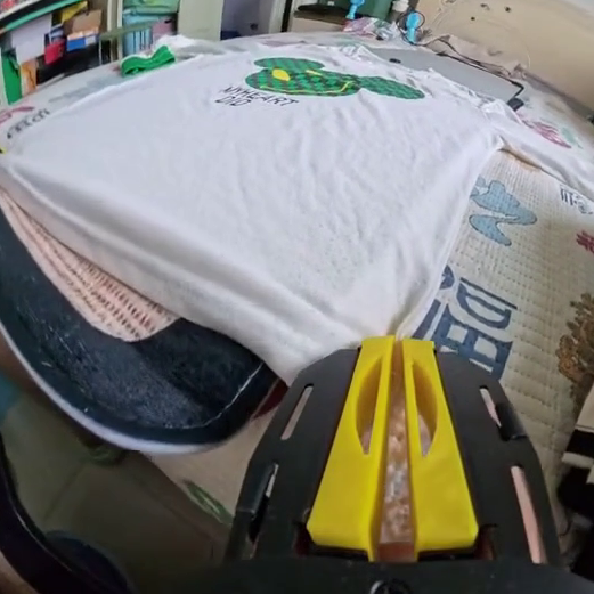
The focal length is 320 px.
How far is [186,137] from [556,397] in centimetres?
51.2

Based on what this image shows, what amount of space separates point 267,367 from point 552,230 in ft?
1.44

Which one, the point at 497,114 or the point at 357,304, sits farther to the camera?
the point at 497,114

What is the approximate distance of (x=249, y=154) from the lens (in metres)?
0.37

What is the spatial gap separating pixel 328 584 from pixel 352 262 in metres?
0.24

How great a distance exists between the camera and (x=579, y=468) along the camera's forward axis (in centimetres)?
14.0

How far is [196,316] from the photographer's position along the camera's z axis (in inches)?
9.40

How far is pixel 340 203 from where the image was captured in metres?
0.31

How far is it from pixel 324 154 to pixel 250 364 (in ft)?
0.90

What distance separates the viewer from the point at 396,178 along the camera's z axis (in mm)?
354

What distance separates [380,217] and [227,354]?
0.618 ft

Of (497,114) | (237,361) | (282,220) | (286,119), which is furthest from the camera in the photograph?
(497,114)

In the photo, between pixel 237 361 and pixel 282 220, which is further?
pixel 282 220

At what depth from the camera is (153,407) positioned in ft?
0.58

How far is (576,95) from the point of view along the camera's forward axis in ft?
5.68

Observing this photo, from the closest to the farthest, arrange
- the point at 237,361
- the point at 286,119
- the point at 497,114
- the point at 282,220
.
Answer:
the point at 237,361 → the point at 282,220 → the point at 286,119 → the point at 497,114

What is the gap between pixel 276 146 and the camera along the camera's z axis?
0.39m

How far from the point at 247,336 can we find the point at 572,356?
0.30 meters

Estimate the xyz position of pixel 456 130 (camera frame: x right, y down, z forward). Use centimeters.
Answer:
(26.1, -31.1, 50.0)

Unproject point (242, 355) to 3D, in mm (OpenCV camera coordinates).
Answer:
(-38, 38, 221)

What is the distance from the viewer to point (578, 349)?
0.23 meters

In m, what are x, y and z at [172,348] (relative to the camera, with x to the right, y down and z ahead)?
(-0.089, 0.033, 0.225)

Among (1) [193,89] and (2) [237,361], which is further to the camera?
(1) [193,89]
